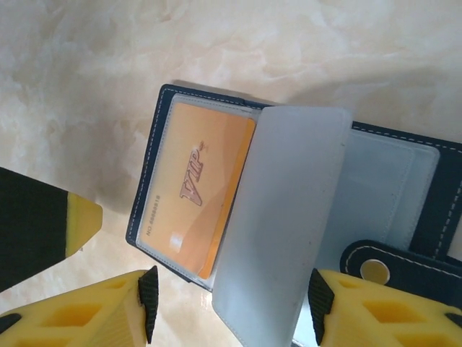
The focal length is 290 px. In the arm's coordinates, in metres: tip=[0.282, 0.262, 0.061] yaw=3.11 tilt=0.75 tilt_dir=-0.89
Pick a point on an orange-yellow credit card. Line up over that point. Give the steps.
Orange-yellow credit card: at (195, 181)
Spot straight below the gripper: (260, 270)
Offset right in the picture ~ -0.046 m
Offset up in the picture ~ 0.039 m
Picture right, in the arm's axes = (cos(yaw), sin(yaw)) = (cos(3.11), sin(3.11)) = (-1.000, 0.032)
Picture up, in the arm's axes = (-sin(yaw), cos(yaw)) = (-0.032, -1.000)
Move = offset right * picture right + offset up * picture up = -0.046 * (-1.000, 0.032) + 0.039 * (-0.032, -1.000) = (0.045, -0.040) m
Target = tip + move = (0.282, 0.262) + (0.045, -0.040) = (0.327, 0.222) m
Distance to move = sqrt(0.045**2 + (-0.040)**2) = 0.060 m
Already lined up (within 0.02 m)? 0.060 >= 0.02, so no
